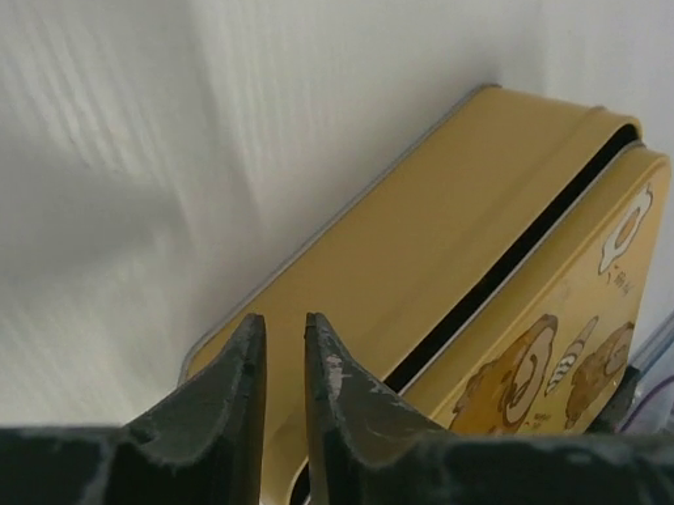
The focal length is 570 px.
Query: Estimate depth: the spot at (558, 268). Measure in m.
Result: It's roughly 0.178 m from the lens.
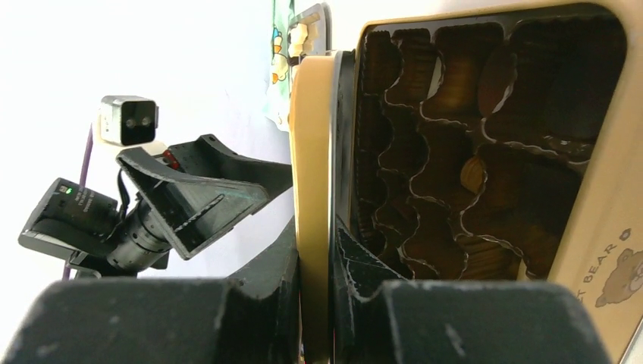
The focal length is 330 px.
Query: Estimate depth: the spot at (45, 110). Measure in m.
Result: It's roughly 0.703 m from the lens.
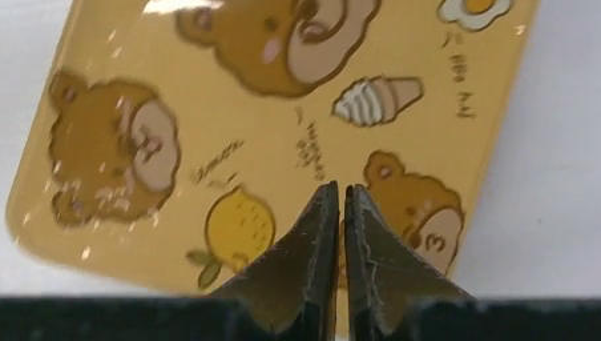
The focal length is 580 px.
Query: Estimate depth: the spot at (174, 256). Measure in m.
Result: It's roughly 0.242 m from the lens.
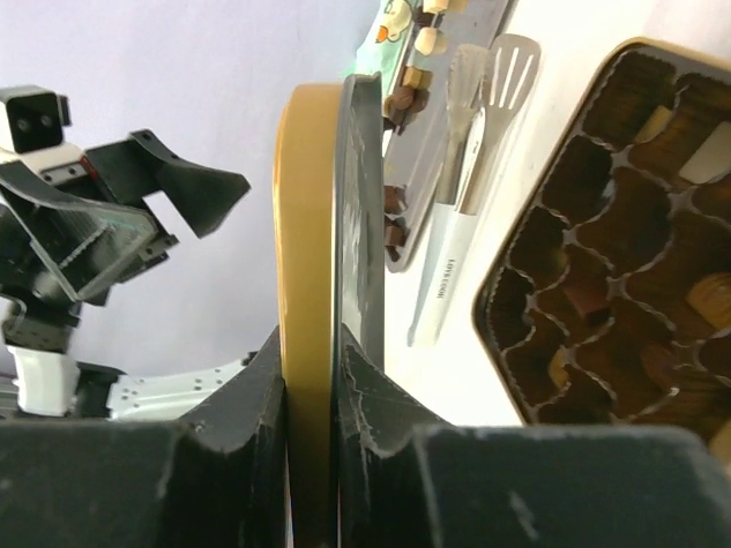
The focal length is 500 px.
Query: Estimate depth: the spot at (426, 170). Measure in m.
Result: It's roughly 0.583 m from the lens.
